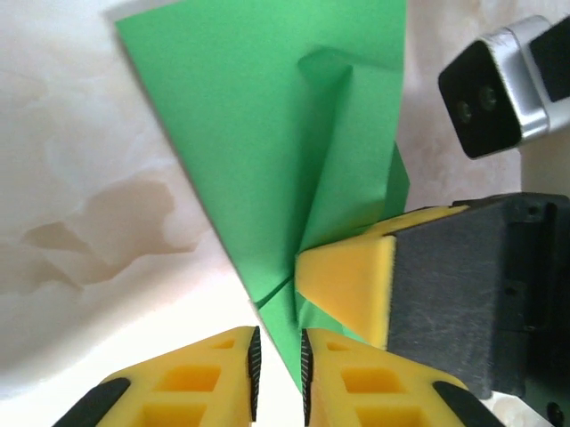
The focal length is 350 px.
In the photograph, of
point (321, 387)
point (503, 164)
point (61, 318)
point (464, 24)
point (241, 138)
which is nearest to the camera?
point (321, 387)

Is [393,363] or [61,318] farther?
[61,318]

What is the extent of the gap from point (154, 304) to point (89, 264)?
0.024 metres

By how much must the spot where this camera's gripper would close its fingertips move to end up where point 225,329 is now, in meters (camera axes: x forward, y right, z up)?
(0.034, -0.020, -0.007)

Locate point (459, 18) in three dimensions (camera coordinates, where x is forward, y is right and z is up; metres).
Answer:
(0.188, 0.098, 0.108)

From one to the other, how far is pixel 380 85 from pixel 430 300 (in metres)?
0.081

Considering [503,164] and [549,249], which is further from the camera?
[503,164]

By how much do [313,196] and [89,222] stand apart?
82mm

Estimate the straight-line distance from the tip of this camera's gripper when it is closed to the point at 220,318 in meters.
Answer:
0.039

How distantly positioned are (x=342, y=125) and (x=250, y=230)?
52 mm

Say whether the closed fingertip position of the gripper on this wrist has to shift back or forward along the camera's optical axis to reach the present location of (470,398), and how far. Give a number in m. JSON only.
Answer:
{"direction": "back", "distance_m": 0.036}

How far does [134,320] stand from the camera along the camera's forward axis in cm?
11.0

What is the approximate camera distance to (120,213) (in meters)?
0.104

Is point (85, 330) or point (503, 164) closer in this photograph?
point (85, 330)

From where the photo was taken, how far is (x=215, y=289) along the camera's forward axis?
124 millimetres

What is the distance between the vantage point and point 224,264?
0.125 meters

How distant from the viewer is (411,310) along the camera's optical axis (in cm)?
10.5

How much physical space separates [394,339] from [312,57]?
4.18 inches

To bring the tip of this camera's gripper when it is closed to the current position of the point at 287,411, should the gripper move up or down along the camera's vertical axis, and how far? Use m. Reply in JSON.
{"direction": "down", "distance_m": 0.049}

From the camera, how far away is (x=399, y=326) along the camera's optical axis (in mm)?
105

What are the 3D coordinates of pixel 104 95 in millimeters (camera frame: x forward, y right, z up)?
(99, -50, 34)

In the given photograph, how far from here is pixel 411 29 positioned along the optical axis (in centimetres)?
16.8

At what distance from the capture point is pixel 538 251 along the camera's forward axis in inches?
4.39

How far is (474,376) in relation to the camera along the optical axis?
0.105 metres

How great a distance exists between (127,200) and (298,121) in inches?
2.74

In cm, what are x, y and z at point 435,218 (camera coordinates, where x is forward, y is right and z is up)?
(10.8, 4.8, -0.1)

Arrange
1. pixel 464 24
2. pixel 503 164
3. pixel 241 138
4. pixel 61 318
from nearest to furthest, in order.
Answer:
pixel 61 318 < pixel 241 138 < pixel 464 24 < pixel 503 164
